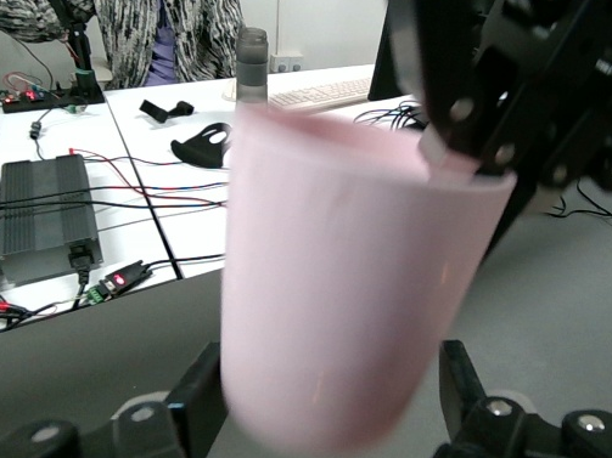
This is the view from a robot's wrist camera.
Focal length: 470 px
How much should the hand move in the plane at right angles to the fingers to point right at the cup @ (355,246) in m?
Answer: right 0.008, up 0.059
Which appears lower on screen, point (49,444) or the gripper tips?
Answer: point (49,444)
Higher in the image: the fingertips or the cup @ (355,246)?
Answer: the cup @ (355,246)
